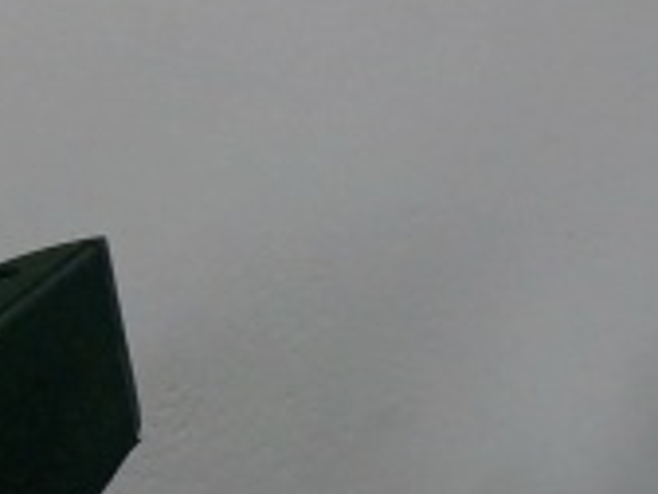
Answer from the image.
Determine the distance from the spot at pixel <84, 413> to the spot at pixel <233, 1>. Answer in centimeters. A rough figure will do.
Approx. 19cm.
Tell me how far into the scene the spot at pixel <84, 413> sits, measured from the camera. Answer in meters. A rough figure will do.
Approx. 0.09m.
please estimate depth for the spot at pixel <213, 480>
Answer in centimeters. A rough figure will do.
Approx. 17cm.
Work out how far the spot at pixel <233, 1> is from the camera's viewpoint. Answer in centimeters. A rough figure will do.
Approx. 26cm.
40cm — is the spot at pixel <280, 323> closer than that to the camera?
Yep.
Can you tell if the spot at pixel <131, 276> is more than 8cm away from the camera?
Yep.
